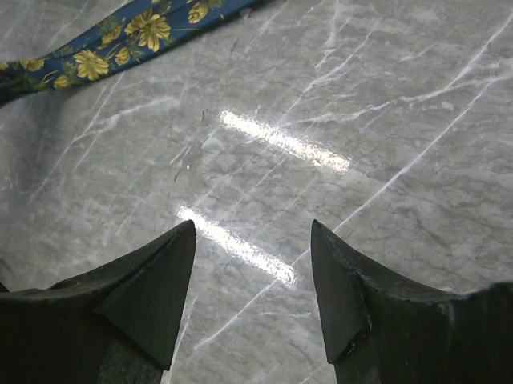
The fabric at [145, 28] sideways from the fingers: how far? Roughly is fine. 5 in to the left
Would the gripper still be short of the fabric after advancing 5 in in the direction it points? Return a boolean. True
